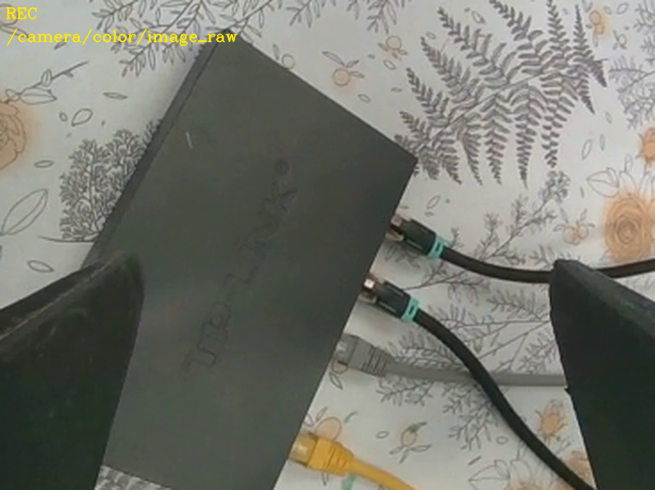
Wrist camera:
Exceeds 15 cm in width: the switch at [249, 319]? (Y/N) N
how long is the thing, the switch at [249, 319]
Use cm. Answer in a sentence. It's 16 cm long.
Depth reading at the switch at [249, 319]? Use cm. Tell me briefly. Approximately 26 cm.
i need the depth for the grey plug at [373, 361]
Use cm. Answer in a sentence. It's 30 cm away.
